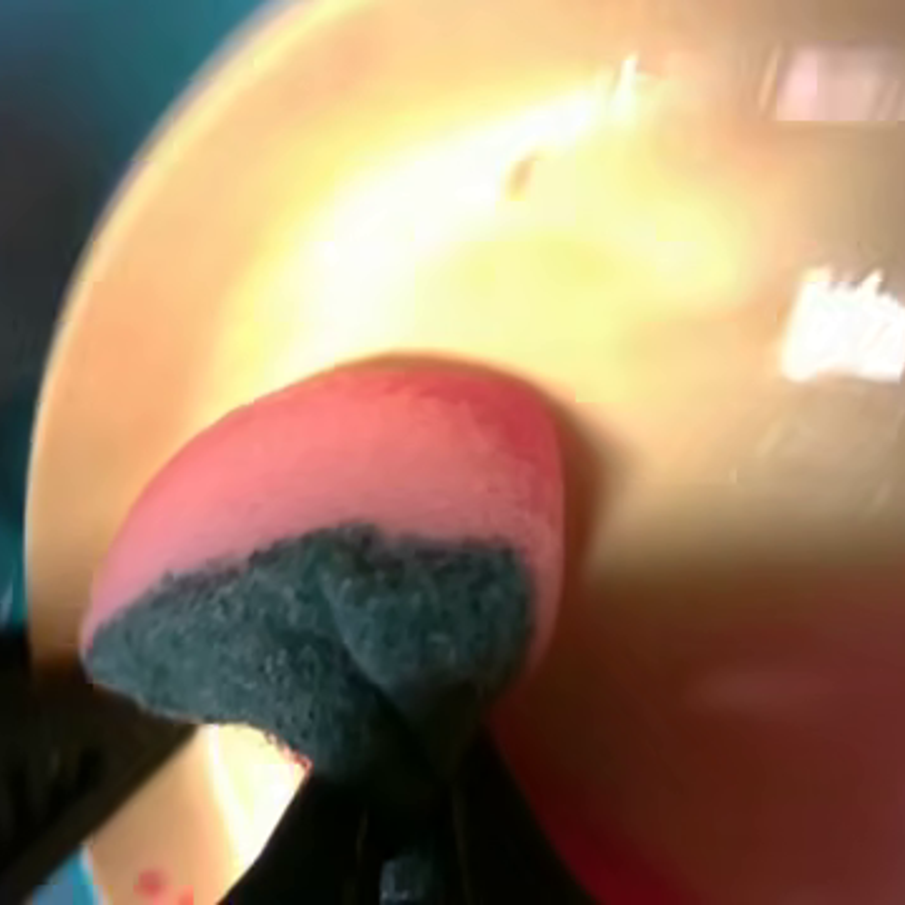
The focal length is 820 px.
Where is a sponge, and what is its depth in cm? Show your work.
Pixel: (328, 579)
Edge pixels: (267, 732), (432, 363)
Apparent span = sqrt((432 - 267)^2 + (732 - 363)^2) = 404 px
True span ≈ 4.3 cm
Depth = focal length * true span / apparent span = 820 * 4.3 / 404 = 8.7 cm
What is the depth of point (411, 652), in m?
0.077
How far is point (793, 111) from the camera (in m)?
0.066
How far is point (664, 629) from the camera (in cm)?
8.7
